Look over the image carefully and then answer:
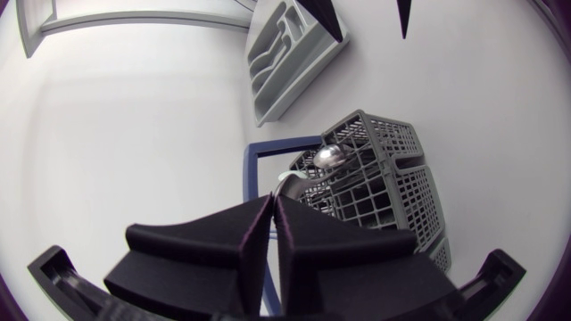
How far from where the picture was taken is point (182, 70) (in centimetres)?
86.0

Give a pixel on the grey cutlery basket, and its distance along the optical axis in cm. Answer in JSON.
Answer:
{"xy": [384, 178], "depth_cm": 15.0}

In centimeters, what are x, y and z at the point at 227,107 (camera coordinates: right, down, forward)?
(-22.1, -17.1, 88.0)

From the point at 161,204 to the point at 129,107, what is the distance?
429 millimetres

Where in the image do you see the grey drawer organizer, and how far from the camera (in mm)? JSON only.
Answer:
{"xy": [285, 61], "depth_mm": 444}

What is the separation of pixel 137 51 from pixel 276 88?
0.843 m

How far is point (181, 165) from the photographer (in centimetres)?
68.0

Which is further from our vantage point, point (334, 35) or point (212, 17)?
point (212, 17)

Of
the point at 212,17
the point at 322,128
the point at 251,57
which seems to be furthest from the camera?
the point at 212,17

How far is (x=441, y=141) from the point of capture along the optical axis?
7.53 inches

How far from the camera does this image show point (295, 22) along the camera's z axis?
1.459 ft

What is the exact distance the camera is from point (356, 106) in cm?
32.2

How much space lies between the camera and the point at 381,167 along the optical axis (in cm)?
15.3

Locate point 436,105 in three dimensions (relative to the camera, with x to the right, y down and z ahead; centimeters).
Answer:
(20.2, -5.0, 19.4)

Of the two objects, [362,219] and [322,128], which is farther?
[322,128]

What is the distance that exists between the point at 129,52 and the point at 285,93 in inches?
36.94

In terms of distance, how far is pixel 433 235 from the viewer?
154 millimetres

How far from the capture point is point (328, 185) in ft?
0.695

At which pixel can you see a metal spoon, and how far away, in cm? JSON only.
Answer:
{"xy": [329, 158], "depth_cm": 18.6}

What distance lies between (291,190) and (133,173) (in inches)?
27.50
